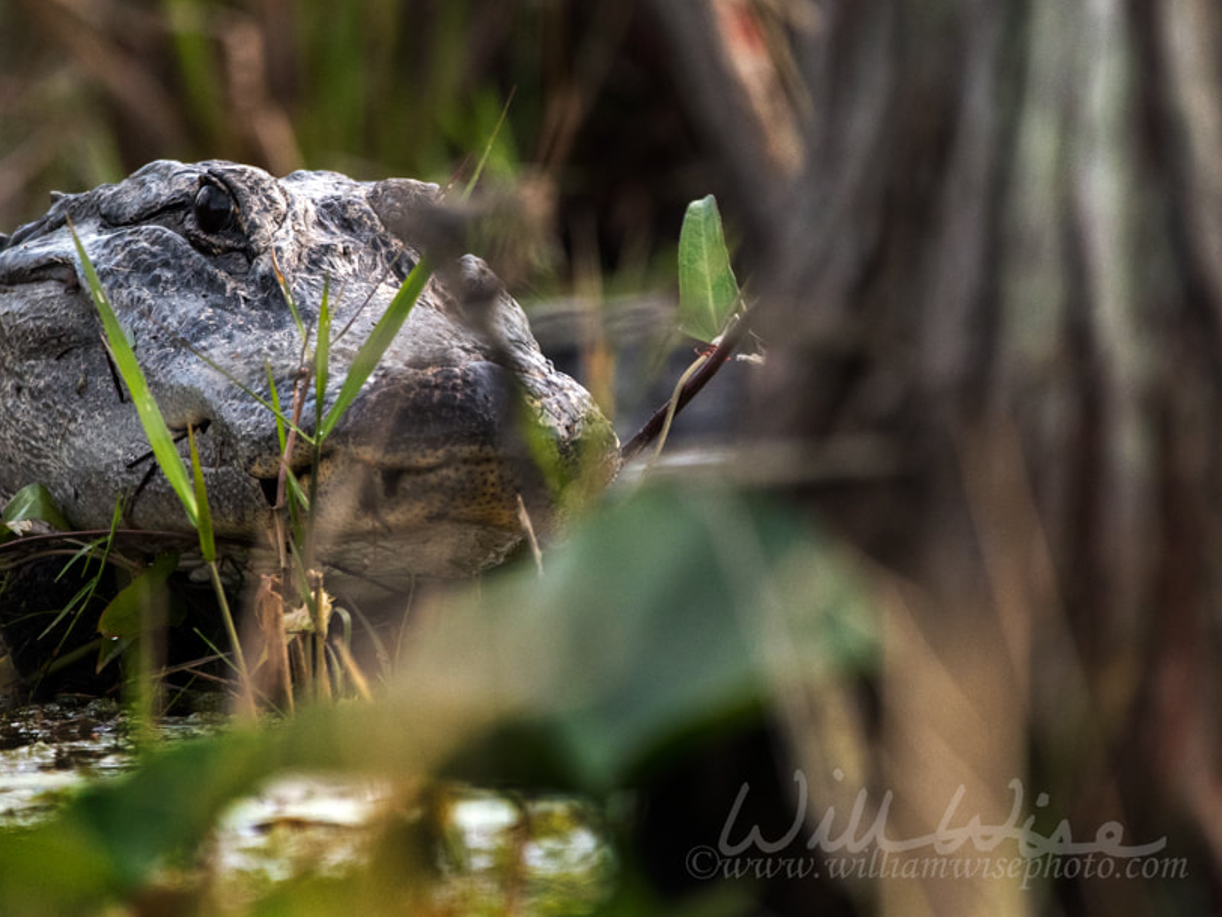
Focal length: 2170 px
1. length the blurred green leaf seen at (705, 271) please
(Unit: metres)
0.072 metres
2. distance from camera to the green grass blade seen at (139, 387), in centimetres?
117.8 centimetres
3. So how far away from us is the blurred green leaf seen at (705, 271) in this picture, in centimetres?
110.4 centimetres
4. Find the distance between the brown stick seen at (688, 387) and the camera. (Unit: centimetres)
111.5 centimetres
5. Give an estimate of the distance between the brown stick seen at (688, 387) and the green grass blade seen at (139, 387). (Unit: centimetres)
30.1 centimetres
